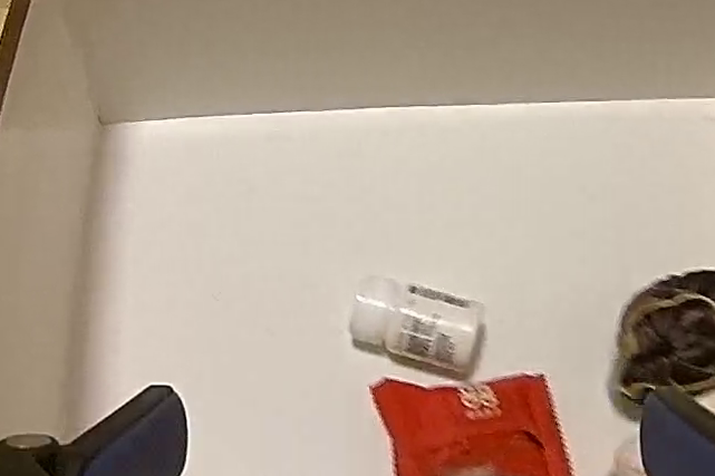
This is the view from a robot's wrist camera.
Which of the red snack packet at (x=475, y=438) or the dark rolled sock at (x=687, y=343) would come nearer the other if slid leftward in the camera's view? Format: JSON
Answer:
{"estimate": "the dark rolled sock"}
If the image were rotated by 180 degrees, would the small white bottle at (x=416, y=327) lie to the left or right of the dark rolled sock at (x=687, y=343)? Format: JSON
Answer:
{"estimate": "right"}
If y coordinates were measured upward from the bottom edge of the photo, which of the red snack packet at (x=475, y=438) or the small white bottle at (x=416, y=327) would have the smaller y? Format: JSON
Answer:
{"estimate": "the red snack packet"}
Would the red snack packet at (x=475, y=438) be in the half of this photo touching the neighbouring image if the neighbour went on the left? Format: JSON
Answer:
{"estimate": "no"}
